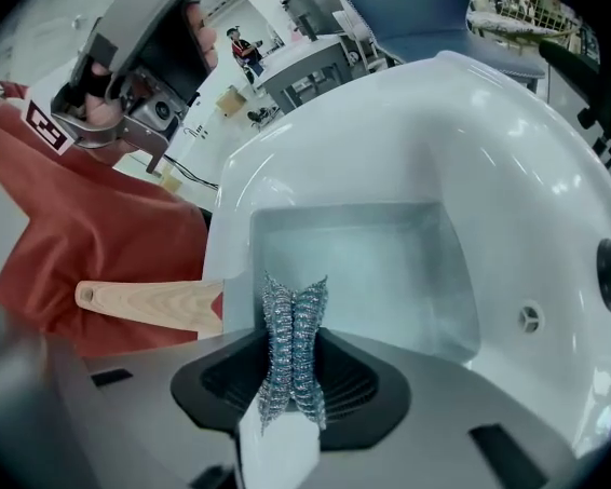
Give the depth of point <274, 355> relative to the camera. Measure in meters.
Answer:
0.079
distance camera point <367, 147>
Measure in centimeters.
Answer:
15.7
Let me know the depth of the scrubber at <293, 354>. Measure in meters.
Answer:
0.079
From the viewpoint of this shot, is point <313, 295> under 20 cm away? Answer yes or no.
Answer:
Yes
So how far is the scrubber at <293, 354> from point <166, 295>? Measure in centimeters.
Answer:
10.1
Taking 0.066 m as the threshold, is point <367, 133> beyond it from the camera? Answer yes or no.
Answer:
Yes
